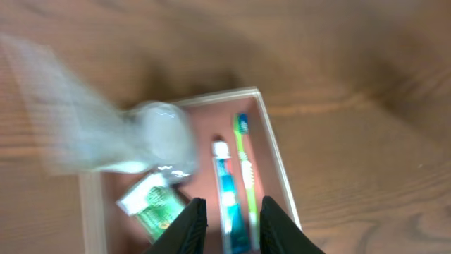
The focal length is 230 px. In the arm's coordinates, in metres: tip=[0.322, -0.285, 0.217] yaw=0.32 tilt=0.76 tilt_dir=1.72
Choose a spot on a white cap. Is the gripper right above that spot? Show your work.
White cap: at (220, 144)
Where the gripper would land: (199, 199)
Gap right in the picture ≈ 0.026 m
Gap up in the picture ≈ 0.072 m
Picture right, in the arm's axes = (cos(yaw), sin(yaw)) = (cos(0.32), sin(0.32)) = (0.949, 0.315)
Picture up, in the arm's axes = (-sin(yaw), cos(yaw)) = (-0.315, 0.949)
Move = gap right * picture right + gap up * picture up = 0.026 * (0.949, 0.315) + 0.072 * (-0.315, 0.949) = (0.002, 0.077) m
Goal = tip + move = (0.322, -0.285) + (0.002, 0.077) = (0.324, -0.208) m
Length of the move = sqrt(0.002^2 + 0.077^2) = 0.077 m
Lined up (within 0.02 m)? 0.077 >= 0.02, so no
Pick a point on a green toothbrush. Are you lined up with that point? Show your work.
Green toothbrush: at (240, 119)
Where the gripper would land: (199, 199)
Gap right in the picture ≈ 0.055 m
Gap up in the picture ≈ 0.111 m
Picture right, in the arm's axes = (cos(yaw), sin(yaw)) = (cos(0.32), sin(0.32)) = (0.949, 0.315)
Picture up, in the arm's axes = (-sin(yaw), cos(yaw)) = (-0.315, 0.949)
Move = gap right * picture right + gap up * picture up = 0.055 * (0.949, 0.315) + 0.111 * (-0.315, 0.949) = (0.017, 0.123) m
Goal = tip + move = (0.322, -0.285) + (0.017, 0.123) = (0.339, -0.162) m
Length of the move = sqrt(0.017^2 + 0.123^2) = 0.124 m
Lined up (within 0.02 m)? 0.124 >= 0.02, so no
